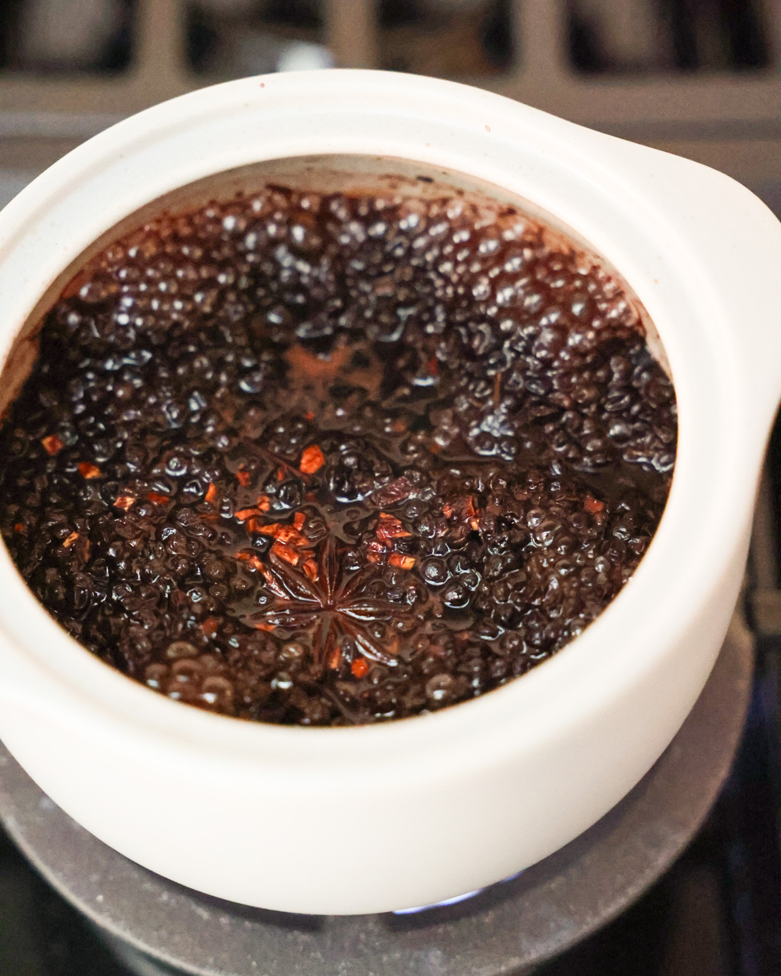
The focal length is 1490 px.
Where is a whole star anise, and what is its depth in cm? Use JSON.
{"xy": [329, 605], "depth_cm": 27.9}
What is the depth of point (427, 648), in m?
0.272
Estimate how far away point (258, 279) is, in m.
0.318
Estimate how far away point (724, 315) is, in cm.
26.1
